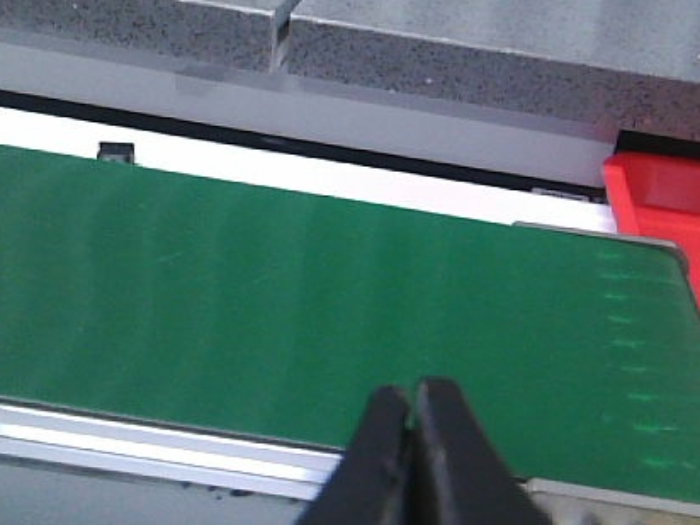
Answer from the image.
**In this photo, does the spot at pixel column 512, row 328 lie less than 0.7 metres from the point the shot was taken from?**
yep

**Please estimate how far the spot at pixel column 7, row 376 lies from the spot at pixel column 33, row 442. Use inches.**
I get 0.9 inches.

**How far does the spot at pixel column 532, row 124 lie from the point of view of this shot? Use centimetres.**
Depth: 52.8 centimetres.

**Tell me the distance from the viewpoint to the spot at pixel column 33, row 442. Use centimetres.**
25.8 centimetres, roughly.

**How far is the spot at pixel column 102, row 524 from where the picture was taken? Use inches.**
About 10.9 inches from the camera.

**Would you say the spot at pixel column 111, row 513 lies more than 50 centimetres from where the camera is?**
nope

